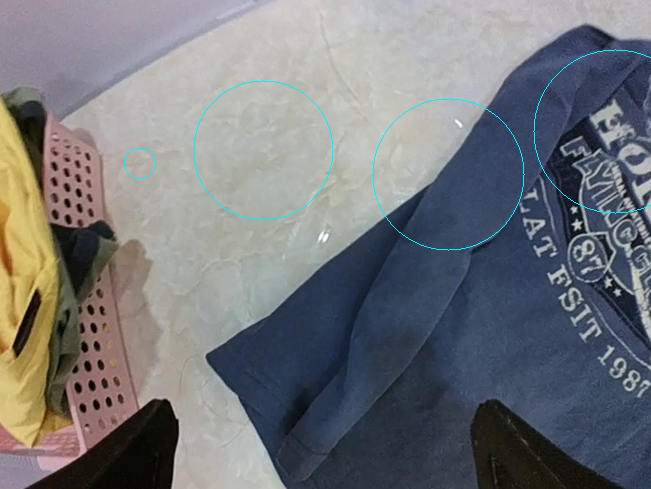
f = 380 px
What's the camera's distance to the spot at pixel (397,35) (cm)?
29.8 cm
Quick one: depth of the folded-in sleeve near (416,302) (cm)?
25.0 cm
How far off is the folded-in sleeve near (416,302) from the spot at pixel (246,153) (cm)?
17.7 cm
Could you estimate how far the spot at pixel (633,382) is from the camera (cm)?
21.3 cm
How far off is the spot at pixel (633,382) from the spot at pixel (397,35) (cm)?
34.7 cm
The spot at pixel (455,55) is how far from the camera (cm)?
28.5 cm
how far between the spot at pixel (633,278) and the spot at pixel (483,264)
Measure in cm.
12.8 cm
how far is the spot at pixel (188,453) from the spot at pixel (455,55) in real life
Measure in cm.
39.9 cm
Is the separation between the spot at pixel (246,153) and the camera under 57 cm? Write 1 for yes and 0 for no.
1
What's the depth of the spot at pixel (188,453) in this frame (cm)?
26.9 cm
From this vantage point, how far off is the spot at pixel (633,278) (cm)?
22.7 cm
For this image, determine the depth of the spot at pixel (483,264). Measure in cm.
25.3 cm
